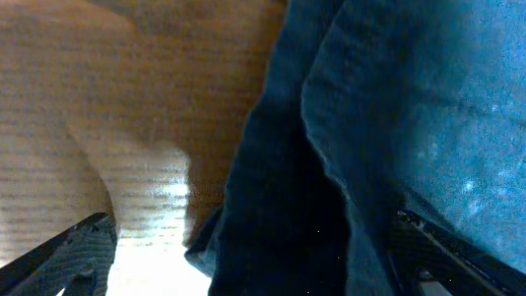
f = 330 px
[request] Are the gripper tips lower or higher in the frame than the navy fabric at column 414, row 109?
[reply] Lower
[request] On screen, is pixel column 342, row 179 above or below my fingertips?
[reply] Above
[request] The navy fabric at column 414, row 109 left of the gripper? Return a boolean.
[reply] False
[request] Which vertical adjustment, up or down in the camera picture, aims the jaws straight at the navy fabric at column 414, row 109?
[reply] up
